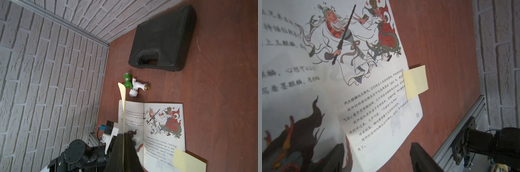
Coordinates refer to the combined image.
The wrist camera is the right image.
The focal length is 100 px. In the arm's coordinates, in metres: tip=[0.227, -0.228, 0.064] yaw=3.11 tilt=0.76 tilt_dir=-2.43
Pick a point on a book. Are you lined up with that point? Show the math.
Book: pixel (376, 120)
Spot straight below the gripper: (356, 126)
Offset right in the image: about 0.032 m
Offset up in the image: about 0.003 m
Image right, in the arm's axes = (cos(yaw), sin(yaw)) = (cos(3.11), sin(3.11)) = (-1.000, 0.032)
Image up, in the arm's axes = (-sin(yaw), cos(yaw)) = (-0.032, -1.000)
Move = offset right * image right + offset up * image up = 0.032 * (-1.000, 0.032) + 0.003 * (-0.032, -1.000) = (-0.032, -0.002) m
New position = tip + move = (0.227, -0.228) + (-0.032, -0.002) = (0.195, -0.230) m
Distance to move = sqrt((-0.032)^2 + (-0.002)^2) = 0.032 m
Lined up (within 0.02 m)? 0.032 >= 0.02, so no
